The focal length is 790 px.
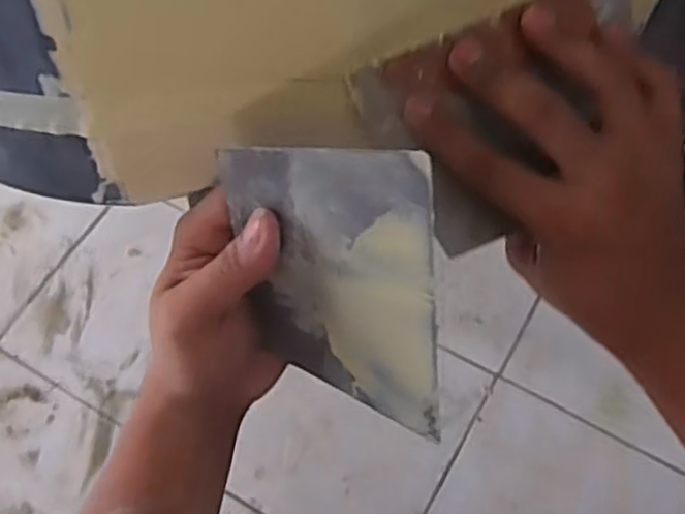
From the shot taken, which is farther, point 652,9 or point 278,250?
point 652,9

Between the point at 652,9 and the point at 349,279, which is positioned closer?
the point at 349,279

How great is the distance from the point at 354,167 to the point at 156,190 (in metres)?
0.105

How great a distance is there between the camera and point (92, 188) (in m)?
0.343

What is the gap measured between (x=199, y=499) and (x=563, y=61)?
26.9cm

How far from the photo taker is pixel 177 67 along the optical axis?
1.021 feet

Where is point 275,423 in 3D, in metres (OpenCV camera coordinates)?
(-0.085, 0.210, 0.996)

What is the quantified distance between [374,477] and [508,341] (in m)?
0.243

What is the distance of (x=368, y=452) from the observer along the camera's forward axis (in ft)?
3.166

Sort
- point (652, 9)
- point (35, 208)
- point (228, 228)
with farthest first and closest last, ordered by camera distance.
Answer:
point (35, 208) → point (652, 9) → point (228, 228)

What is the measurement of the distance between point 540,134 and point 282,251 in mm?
121

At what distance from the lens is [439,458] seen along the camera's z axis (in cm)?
96.1

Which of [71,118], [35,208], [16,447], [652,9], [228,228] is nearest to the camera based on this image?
[71,118]

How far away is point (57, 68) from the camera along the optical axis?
0.299m

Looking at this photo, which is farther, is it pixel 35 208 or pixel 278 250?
pixel 35 208

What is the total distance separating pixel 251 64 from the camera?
0.321m

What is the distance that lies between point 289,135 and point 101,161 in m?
0.081

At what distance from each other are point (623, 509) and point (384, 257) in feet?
2.511

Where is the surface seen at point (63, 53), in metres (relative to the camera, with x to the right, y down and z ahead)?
(-0.105, -0.077, 0.295)

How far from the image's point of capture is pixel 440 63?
35.9 centimetres

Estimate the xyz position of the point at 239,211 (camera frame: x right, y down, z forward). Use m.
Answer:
(-0.044, -0.019, 0.338)

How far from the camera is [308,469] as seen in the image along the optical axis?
3.160ft

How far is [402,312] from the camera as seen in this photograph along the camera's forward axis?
31.5 cm
